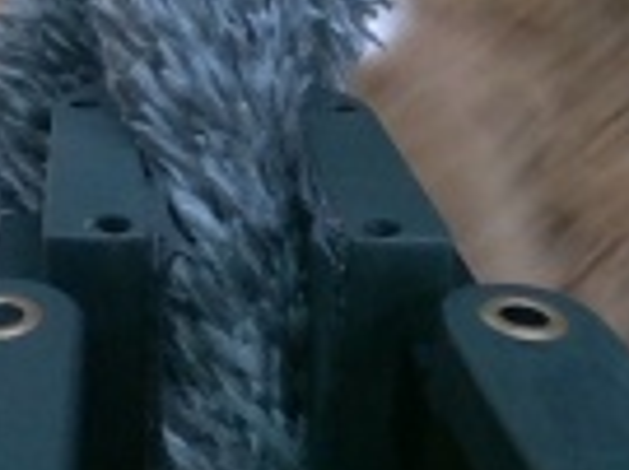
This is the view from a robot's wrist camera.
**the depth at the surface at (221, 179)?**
9.5 cm

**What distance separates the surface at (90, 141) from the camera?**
9.7 cm

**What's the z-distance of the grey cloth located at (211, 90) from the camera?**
9.8 cm

